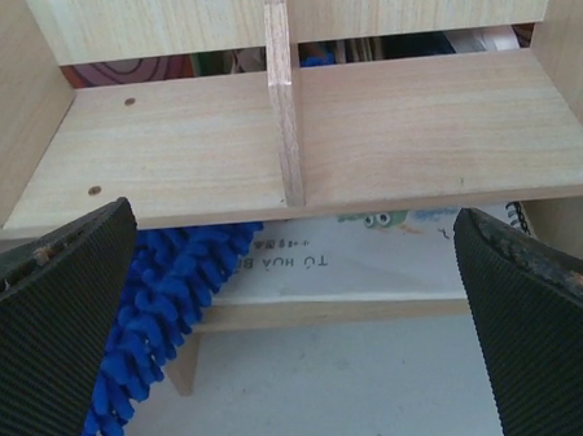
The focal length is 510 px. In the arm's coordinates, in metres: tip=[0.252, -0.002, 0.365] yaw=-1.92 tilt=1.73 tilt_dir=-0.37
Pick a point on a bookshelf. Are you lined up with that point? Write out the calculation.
Bookshelf: at (549, 124)
Spot straight below the gripper: (322, 392)
Error right in the image: about 0.153 m
Error up in the image: about 0.162 m
Image right, in the arm's axes = (cos(yaw), sin(yaw)) = (cos(-1.92), sin(-1.92)) = (-0.342, -0.940)
Image up, in the arm's axes = (-sin(yaw), cos(yaw)) = (0.940, -0.342)
Move = error right * image right + error up * image up = 0.153 * (-0.342, -0.940) + 0.162 * (0.940, -0.342) = (0.100, -0.199) m
Goal = tip + move = (0.252, -0.002) + (0.100, -0.199) = (0.352, -0.201) m
Distance to move = sqrt(0.100^2 + (-0.199)^2) = 0.223 m
Lined up (within 0.02 m)? 0.223 >= 0.02, so no
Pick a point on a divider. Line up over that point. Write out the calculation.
Divider: at (281, 52)
Spot straight below the gripper: (322, 392)
Error right in the image: about -0.009 m
Error up in the image: about 0.117 m
Image right, in the arm's axes = (cos(yaw), sin(yaw)) = (cos(-1.92), sin(-1.92)) = (-0.342, -0.940)
Image up, in the arm's axes = (-sin(yaw), cos(yaw)) = (0.940, -0.342)
Move = error right * image right + error up * image up = -0.009 * (-0.342, -0.940) + 0.117 * (0.940, -0.342) = (0.113, -0.032) m
Goal = tip + move = (0.252, -0.002) + (0.113, -0.032) = (0.365, -0.034) m
Distance to move = sqrt(0.113^2 + (-0.032)^2) = 0.117 m
Already lined up (within 0.02 m)? 0.117 >= 0.02, so no
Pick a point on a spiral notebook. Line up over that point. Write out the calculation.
Spiral notebook: at (380, 256)
Spot straight below the gripper: (322, 392)
Error right in the image: about 0.043 m
Error up in the image: about 0.149 m
Image right, in the arm's axes = (cos(yaw), sin(yaw)) = (cos(-1.92), sin(-1.92)) = (-0.342, -0.940)
Image up, in the arm's axes = (-sin(yaw), cos(yaw)) = (0.940, -0.342)
Move = error right * image right + error up * image up = 0.043 * (-0.342, -0.940) + 0.149 * (0.940, -0.342) = (0.125, -0.091) m
Goal = tip + move = (0.252, -0.002) + (0.125, -0.091) = (0.377, -0.093) m
Distance to move = sqrt(0.125^2 + (-0.091)^2) = 0.155 m
Already lined up (within 0.02 m)? 0.155 >= 0.02, so no
